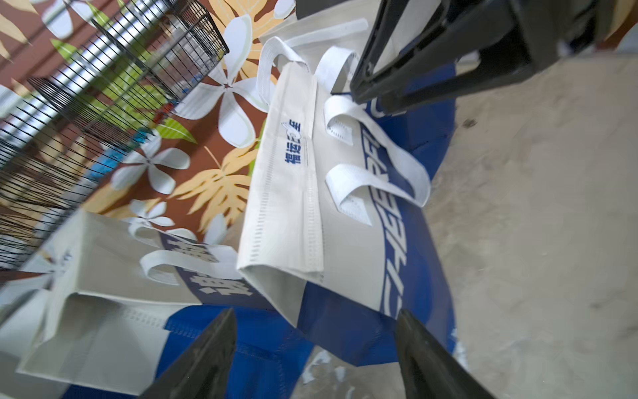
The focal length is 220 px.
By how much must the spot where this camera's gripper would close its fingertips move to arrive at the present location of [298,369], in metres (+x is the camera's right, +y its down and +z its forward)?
(-0.025, 0.167, 0.204)

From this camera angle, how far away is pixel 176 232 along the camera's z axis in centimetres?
56.4

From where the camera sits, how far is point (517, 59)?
10.9cm

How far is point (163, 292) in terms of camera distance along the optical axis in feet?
0.58

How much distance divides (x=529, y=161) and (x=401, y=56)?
0.991 ft

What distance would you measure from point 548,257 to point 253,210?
0.31m

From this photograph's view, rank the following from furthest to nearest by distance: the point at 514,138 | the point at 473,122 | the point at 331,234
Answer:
the point at 473,122 → the point at 514,138 → the point at 331,234

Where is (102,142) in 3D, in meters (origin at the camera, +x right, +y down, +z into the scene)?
(-0.408, -0.096, 0.425)

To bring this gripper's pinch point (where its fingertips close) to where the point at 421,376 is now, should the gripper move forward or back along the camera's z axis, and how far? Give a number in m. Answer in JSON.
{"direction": "back", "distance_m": 0.019}

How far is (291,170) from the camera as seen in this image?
0.13 m

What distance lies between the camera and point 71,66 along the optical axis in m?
0.36

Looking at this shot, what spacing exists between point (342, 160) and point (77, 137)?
0.52 metres

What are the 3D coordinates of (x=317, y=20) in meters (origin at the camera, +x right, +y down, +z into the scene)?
(0.001, -0.170, 0.232)

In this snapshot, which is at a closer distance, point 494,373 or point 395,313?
point 395,313

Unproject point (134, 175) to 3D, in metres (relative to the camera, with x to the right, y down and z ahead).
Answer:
(-0.389, -0.041, 0.476)

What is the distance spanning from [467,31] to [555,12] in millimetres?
30

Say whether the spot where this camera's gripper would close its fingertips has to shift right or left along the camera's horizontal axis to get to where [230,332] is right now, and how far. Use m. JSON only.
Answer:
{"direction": "left", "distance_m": 0.035}

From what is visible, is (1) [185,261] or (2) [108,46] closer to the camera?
(1) [185,261]

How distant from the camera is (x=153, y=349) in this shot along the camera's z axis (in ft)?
0.63

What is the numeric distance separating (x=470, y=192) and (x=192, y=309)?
0.36 m

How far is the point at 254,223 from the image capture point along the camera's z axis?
0.307 feet

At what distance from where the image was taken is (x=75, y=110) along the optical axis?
0.39 metres

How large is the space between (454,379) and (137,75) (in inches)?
22.90

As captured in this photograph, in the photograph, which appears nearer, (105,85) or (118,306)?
(118,306)

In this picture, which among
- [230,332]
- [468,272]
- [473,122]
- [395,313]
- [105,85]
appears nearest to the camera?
[230,332]

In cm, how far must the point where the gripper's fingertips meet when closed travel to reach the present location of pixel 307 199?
5.3

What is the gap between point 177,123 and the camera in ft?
1.61
